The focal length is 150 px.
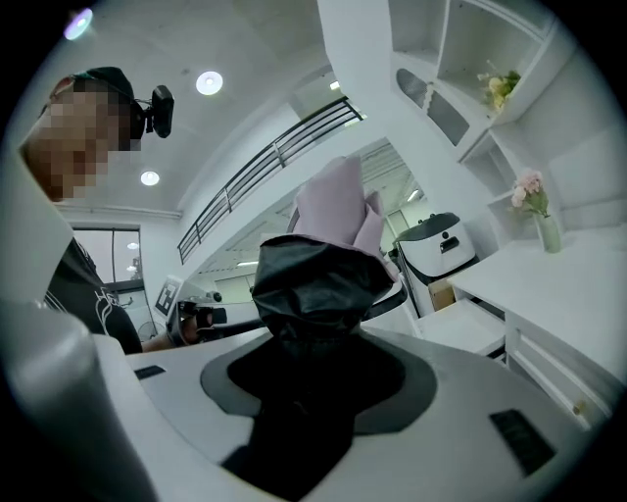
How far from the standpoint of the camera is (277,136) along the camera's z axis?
8.252 ft

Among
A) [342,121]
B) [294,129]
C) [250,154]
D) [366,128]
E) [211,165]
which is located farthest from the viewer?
[211,165]

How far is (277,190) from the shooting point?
7.542 feet

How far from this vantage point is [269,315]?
0.076 m

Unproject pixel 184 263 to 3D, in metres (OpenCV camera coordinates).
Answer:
(-3.878, 0.334, 3.573)

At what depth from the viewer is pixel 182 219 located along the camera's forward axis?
3840 mm

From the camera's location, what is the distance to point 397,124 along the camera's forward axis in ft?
3.969

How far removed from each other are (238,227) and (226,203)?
0.855m

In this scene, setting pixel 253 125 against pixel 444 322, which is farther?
pixel 253 125

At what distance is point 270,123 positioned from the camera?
8.598 feet

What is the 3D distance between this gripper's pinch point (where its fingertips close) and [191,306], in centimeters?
18.2

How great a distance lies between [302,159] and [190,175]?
11.880ft

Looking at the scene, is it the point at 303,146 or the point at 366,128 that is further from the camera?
the point at 303,146

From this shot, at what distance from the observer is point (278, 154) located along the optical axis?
96.08 inches

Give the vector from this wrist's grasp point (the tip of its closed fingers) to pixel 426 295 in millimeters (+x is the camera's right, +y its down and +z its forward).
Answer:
(900, 295, 889)

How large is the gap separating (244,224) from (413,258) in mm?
2652

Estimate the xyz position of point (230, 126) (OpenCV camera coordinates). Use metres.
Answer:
(-2.019, -3.004, 2.637)

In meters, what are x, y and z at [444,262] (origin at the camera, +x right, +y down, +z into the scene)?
(0.945, 0.075, 0.878)

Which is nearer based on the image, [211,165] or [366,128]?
[366,128]

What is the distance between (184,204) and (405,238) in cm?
581.2

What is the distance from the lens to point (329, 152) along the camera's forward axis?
1972 mm

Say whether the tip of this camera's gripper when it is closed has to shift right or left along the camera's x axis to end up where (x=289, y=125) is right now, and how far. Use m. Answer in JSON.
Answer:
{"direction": "left", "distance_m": 0.504}

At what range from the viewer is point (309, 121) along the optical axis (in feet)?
7.411

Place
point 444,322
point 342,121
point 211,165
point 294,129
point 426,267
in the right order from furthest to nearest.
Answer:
point 211,165
point 294,129
point 342,121
point 426,267
point 444,322

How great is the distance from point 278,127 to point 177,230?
4472mm

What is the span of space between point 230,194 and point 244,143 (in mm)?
1316

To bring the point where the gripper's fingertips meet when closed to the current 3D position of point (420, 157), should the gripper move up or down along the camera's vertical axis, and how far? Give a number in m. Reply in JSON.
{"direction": "up", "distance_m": 1.052}
